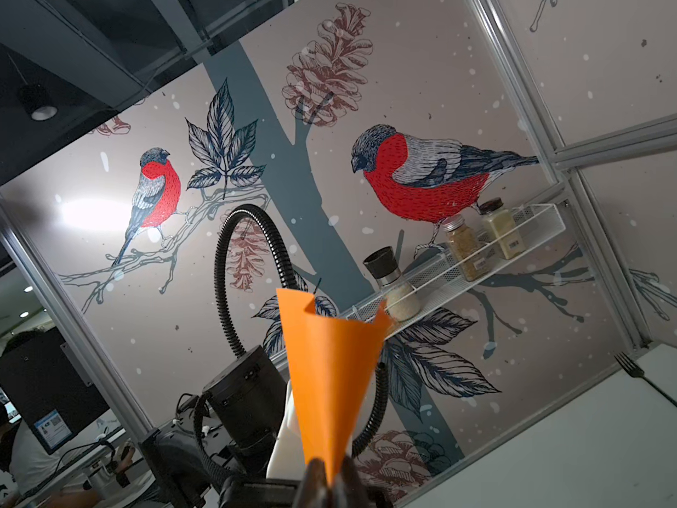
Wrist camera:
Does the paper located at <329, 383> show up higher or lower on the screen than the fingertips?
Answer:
higher
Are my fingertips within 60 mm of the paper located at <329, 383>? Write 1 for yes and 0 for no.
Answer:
1
